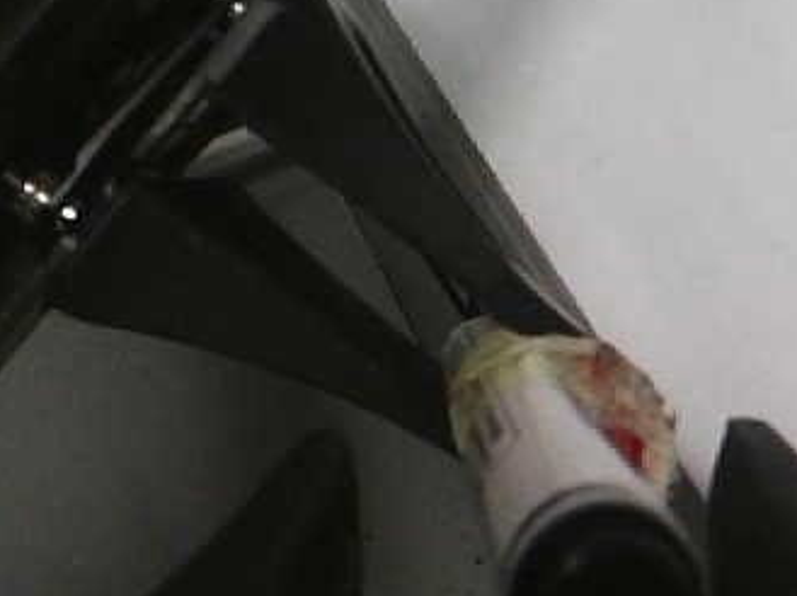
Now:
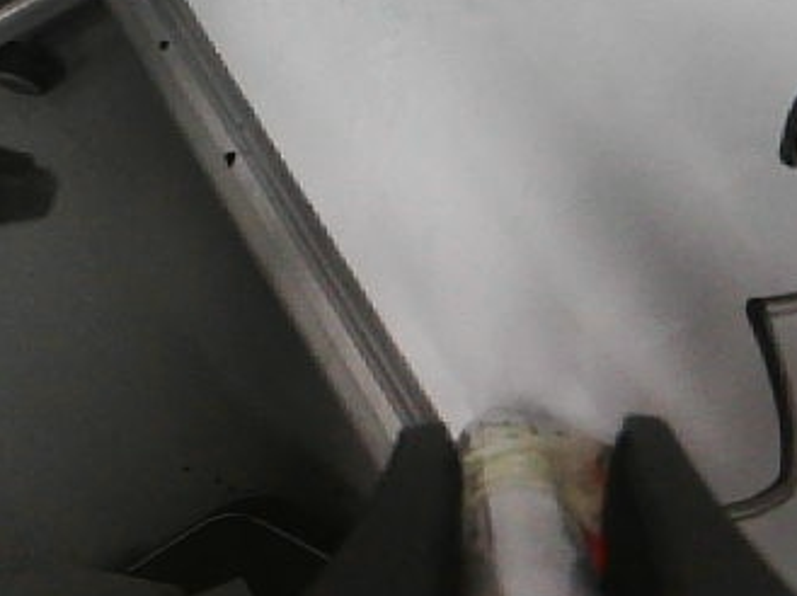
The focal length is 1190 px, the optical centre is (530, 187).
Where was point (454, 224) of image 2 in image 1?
[630, 143]
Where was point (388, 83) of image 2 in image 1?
[579, 33]
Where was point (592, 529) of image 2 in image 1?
on the gripper
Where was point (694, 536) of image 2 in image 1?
on the gripper
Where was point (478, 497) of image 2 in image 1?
on the gripper
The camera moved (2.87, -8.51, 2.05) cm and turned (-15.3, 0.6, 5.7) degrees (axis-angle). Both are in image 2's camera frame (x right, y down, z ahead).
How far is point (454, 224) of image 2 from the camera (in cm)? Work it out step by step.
Match in image 1: (630, 143)
Lens distortion: small
Corrected for the turn = (630, 143) rotated by (15.3, -0.6, -5.7) degrees = (600, -195)
Shift in y = -195 − 224 = -419 px
Pixels from centre = -195 − 187 = -382 px
Depth = (focal length × move down − pixels from centre × move ahead) ÷ shift = (1190 × (-8.51) − (-382) × 2.05) ÷ (-419) = (-10126.9 − (-783.1)) ÷ (-419) = -9343.8 ÷ (-419) = 22.3 cm
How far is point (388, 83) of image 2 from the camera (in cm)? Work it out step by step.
Match in image 1: (579, 33)
Lens distortion: small
Corrected for the turn = (579, 33) rotated by (15.3, -0.6, -5.7) degrees = (536, -313)
Shift in y = -313 − 83 = -396 px
Pixels from centre = -313 − 187 = -500 px
Depth = (focal length × move down − pixels from centre × move ahead) ÷ shift = (1190 × (-8.51) − (-500) × 2.05) ÷ (-396) = (-10126.9 − (-1025)) ÷ (-396) = -9101.9 ÷ (-396) = 23.0 cm
